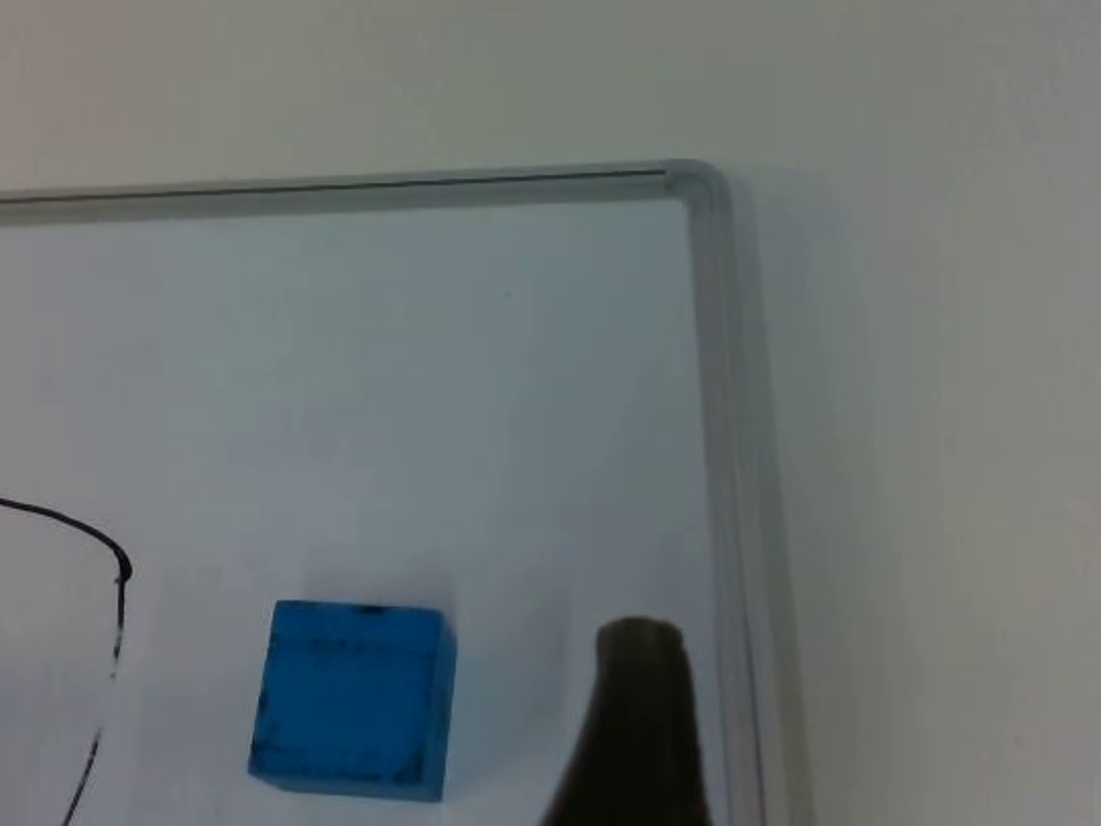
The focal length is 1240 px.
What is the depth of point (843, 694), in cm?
39.7
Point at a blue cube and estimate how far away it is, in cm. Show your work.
Pixel: (353, 696)
Endpoints: (260, 691), (451, 707)
Apparent span = √((451 − 260)² + (707 − 691)²) = 192 px
Real span ≈ 5.8 cm
Distance = focal length × real span / apparent span = 1240 × 5.8 / 192 = 37.5 cm
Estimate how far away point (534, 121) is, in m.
0.51
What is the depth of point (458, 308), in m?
0.47
